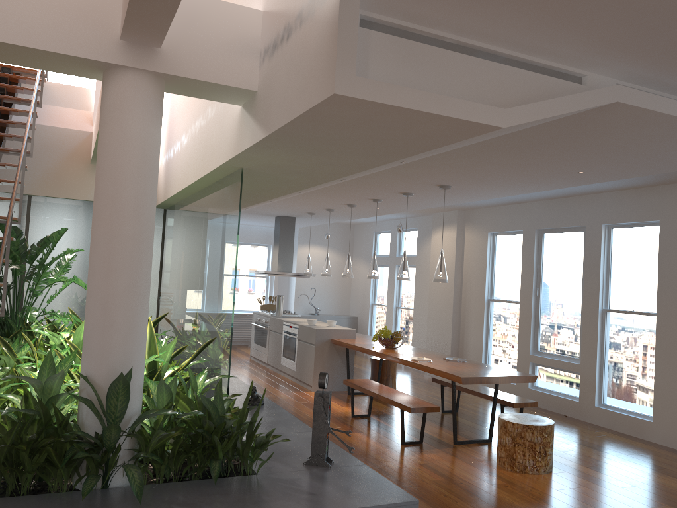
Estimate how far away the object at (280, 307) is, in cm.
962.1
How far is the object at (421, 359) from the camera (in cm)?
622.3
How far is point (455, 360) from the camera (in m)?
6.346
